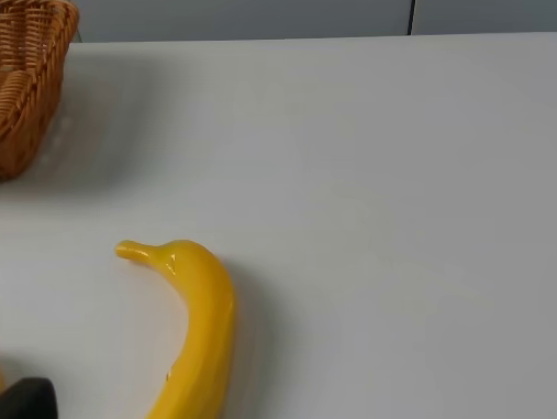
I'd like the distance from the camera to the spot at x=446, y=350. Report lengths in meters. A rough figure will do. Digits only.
0.42
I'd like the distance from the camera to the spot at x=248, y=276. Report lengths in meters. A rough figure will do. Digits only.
0.47
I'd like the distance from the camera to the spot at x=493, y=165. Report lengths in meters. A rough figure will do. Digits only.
0.54
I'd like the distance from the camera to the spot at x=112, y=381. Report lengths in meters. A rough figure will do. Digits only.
0.41
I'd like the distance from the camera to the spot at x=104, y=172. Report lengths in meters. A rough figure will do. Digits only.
0.55
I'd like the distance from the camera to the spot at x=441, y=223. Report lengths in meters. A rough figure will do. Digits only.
0.50
